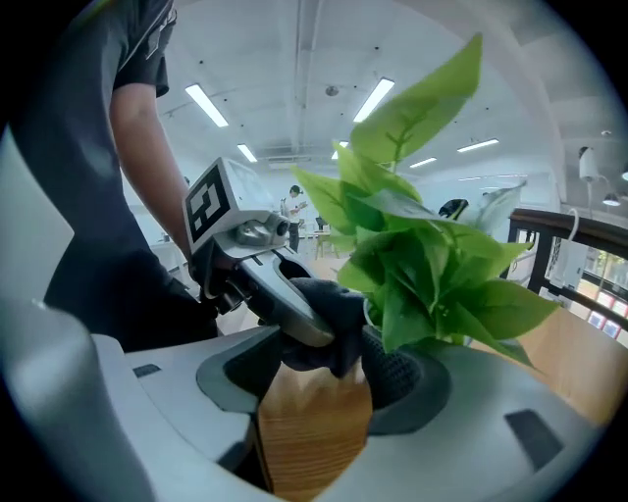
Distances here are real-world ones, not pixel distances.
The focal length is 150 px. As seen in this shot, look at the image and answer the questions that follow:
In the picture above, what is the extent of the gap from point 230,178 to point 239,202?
0.03 meters

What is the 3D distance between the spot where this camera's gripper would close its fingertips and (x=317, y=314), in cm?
1.6

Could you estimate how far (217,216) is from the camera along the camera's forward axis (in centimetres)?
10.7

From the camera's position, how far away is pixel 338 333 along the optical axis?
114 millimetres

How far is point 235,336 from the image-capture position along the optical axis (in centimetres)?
6.7

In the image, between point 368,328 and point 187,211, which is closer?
point 368,328

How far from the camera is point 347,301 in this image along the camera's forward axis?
0.398 ft

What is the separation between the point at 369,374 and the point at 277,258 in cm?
13.4

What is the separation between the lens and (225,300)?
0.14 metres

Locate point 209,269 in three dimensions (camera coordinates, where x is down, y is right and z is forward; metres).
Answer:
(0.015, -0.099, 0.118)

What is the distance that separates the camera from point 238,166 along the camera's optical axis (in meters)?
0.13

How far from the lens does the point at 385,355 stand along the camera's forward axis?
6.6 centimetres

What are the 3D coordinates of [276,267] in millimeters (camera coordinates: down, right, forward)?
(14, -41, 143)

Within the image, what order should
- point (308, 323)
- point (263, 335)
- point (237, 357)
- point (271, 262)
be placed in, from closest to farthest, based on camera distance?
point (237, 357) → point (263, 335) → point (308, 323) → point (271, 262)

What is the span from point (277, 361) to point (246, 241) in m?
0.10

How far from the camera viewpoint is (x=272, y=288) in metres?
0.11

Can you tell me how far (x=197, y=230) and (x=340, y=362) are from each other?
175 mm

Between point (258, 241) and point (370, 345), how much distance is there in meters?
0.13

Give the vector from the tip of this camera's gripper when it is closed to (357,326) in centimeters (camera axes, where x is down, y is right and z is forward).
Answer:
(0.8, 4.0, 0.6)

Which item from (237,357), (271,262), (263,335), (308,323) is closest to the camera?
(237,357)

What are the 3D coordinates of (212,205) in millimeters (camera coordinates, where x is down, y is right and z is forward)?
(-41, -91, 108)

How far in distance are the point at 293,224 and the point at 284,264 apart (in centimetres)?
270.5

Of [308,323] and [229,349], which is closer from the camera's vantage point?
[229,349]

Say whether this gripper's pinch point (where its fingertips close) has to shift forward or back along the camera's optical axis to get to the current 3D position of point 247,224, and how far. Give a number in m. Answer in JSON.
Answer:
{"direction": "forward", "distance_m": 0.028}

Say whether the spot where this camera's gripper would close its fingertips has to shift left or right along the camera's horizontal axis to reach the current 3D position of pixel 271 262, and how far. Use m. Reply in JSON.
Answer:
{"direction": "left", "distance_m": 0.039}

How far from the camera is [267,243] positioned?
15.7 cm
